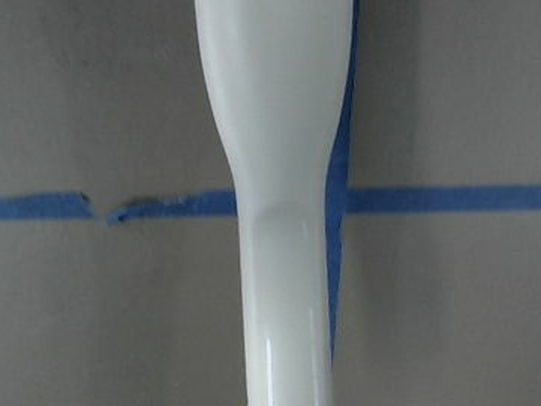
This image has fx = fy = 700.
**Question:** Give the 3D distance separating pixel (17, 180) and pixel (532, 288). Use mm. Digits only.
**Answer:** 191

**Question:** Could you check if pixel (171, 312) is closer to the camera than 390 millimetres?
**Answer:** yes

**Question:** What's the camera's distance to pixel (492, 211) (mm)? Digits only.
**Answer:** 252

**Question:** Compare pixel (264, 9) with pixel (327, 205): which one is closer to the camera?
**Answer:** pixel (264, 9)

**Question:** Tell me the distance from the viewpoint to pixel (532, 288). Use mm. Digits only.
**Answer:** 267

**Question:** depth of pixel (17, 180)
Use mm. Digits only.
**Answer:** 229

